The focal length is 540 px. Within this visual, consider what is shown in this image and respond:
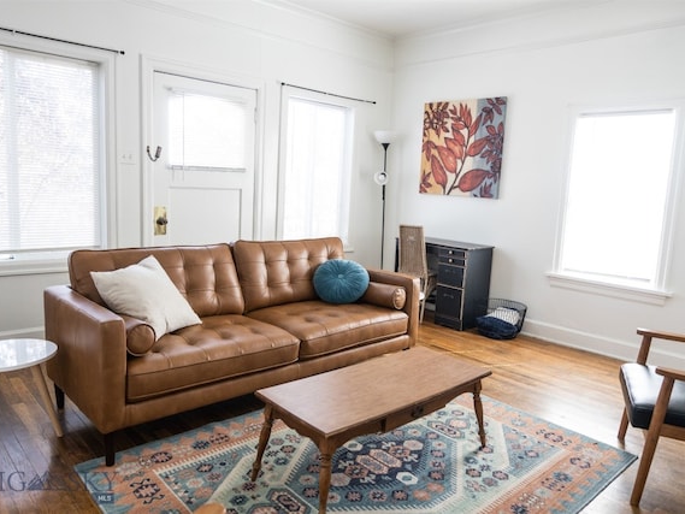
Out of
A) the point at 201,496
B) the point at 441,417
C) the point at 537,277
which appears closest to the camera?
the point at 201,496

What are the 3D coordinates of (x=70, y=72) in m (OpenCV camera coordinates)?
(-1.95, -1.32, 3.90)

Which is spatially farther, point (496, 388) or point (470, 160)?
point (470, 160)

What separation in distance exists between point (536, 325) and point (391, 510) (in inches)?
126

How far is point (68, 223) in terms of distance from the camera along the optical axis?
4.02 meters

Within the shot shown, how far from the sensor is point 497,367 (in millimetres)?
4023

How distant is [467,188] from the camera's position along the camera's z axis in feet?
17.5

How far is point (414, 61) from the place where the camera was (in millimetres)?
5828

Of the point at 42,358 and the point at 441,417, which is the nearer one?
the point at 42,358

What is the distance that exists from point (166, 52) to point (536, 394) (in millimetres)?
3761

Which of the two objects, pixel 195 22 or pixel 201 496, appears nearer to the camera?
pixel 201 496

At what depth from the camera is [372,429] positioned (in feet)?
7.11

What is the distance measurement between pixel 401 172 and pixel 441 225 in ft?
2.75

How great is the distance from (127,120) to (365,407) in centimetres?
309

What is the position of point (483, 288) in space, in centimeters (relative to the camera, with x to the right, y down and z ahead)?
(137, 30, 517)

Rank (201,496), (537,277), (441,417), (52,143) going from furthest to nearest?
(537,277) → (52,143) → (441,417) → (201,496)

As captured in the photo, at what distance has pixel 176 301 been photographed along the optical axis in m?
3.00

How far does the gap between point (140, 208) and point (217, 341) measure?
1.92 metres

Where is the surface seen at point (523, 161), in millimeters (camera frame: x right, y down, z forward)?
(1679, -884, 4931)

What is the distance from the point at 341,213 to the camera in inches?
236

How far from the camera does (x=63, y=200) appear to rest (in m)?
3.98

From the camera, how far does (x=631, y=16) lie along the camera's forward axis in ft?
13.6

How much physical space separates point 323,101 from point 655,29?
2979 mm
